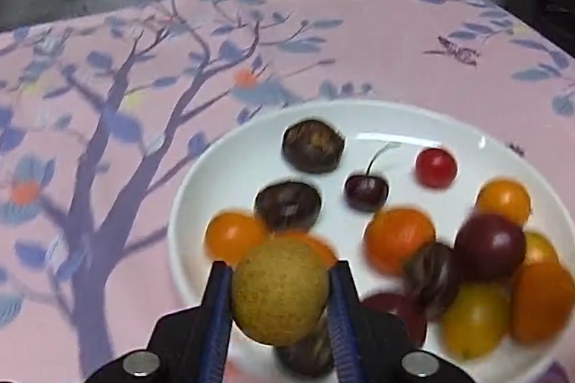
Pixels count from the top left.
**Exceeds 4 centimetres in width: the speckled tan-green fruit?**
No.

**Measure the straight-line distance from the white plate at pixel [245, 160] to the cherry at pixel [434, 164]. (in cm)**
Around 13.5 centimetres.

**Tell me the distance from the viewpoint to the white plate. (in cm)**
Around 32.9 centimetres.

